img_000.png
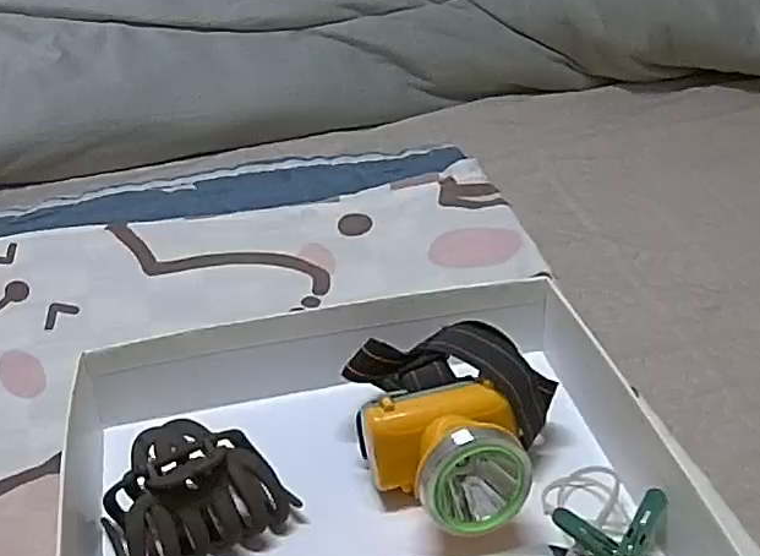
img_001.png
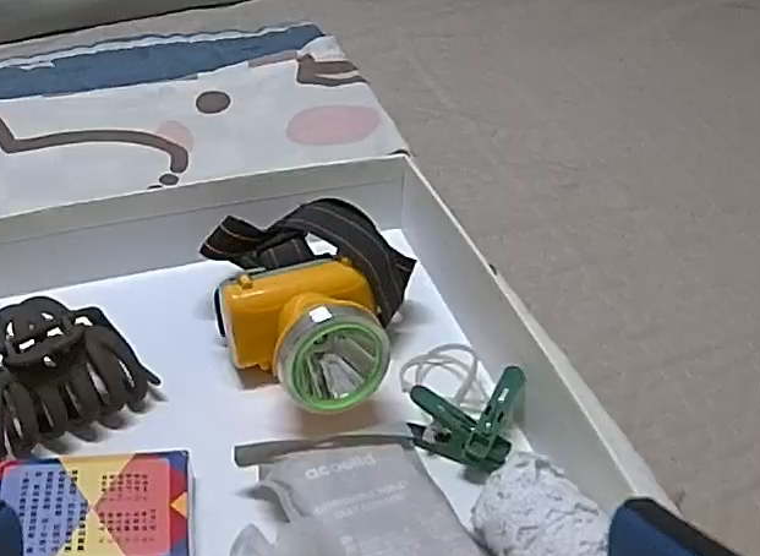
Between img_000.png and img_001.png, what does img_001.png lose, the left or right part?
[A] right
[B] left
[B] left
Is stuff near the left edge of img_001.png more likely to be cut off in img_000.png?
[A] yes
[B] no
[B] no
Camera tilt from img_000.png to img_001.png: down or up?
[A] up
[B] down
[B] down
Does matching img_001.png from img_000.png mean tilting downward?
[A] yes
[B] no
[A] yes
